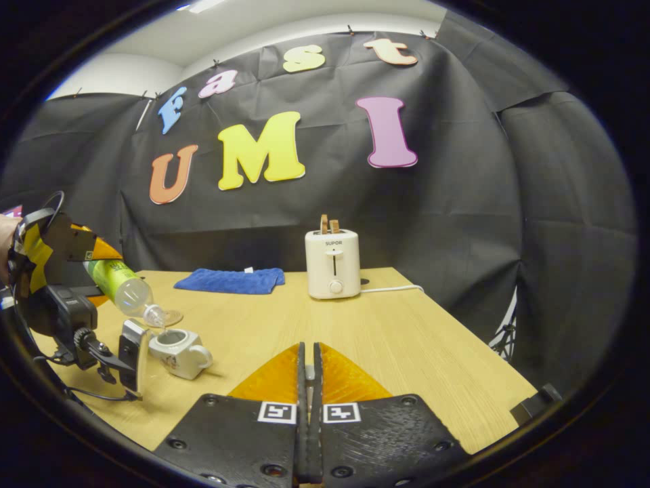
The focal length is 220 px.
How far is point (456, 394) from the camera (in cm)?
15.8
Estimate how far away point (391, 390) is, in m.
0.195
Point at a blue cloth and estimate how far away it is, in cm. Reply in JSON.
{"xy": [221, 282], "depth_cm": 65.3}
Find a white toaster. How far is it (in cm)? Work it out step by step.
Location: (330, 248)
Opposite edges: (307, 265), (359, 262)
Size in the image = sqrt((359 - 307)**2 + (265 - 262)**2) = 52 px
Real size ~ 12.2 cm
Distance = focal length * real size / size in the image = 220 * 12.2 / 52 = 51.6 cm
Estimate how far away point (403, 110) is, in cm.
53.9
